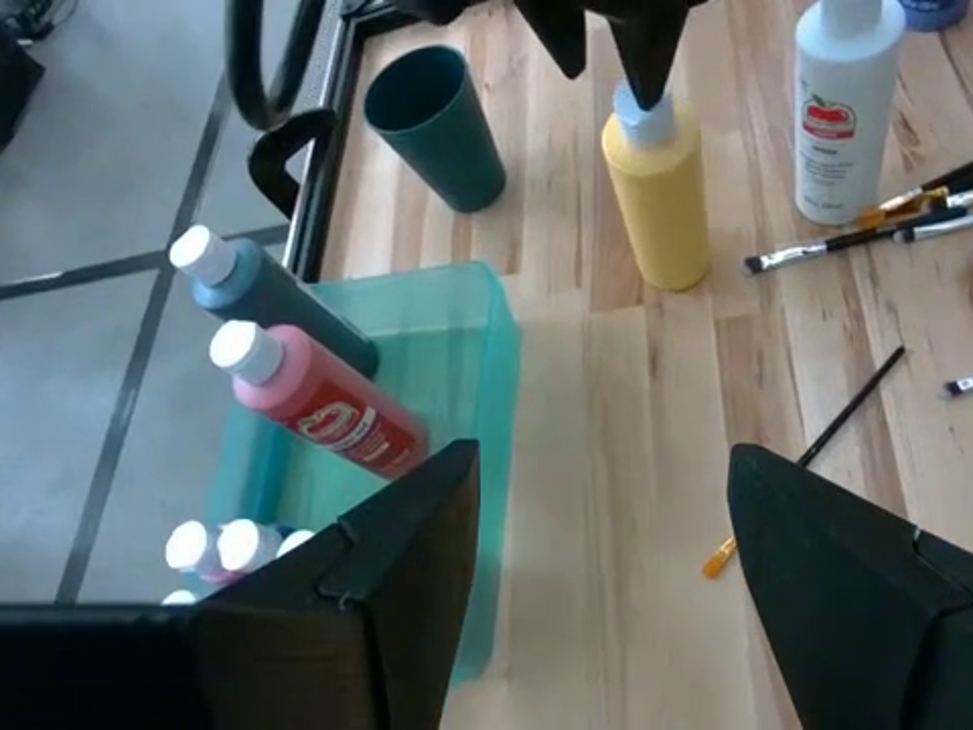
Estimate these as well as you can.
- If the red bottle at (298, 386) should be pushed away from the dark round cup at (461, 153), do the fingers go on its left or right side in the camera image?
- Right.
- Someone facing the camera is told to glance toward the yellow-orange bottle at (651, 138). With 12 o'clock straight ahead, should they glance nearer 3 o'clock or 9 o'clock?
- 9 o'clock.
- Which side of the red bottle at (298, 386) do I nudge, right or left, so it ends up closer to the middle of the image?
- Left.
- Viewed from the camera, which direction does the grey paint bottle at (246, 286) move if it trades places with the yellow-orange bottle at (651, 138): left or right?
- Right.
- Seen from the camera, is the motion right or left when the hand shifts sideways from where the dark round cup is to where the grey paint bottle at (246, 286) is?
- Left.
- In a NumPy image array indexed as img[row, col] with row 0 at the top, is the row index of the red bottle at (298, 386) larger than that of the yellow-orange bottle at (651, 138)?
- Yes.
